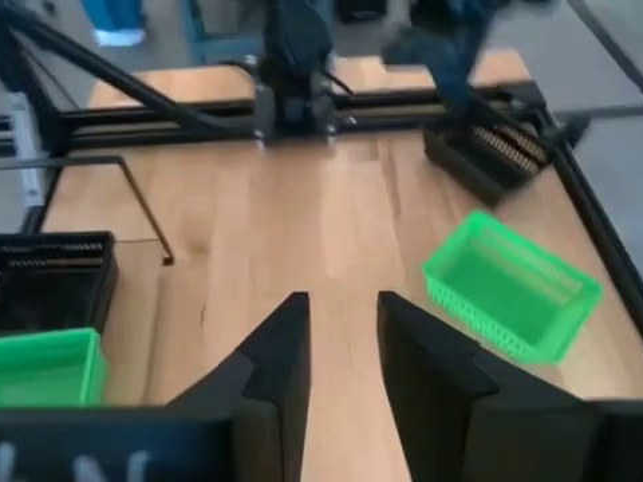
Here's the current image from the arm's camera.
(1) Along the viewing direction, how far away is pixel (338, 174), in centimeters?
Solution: 60.9 cm.
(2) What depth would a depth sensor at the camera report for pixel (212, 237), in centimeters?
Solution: 54.8 cm.
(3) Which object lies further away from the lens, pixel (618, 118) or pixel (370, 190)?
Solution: Pixel (618, 118).
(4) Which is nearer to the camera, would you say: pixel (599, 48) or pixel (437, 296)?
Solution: Pixel (437, 296).
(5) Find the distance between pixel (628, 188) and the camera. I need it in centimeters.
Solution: 161.3 cm.
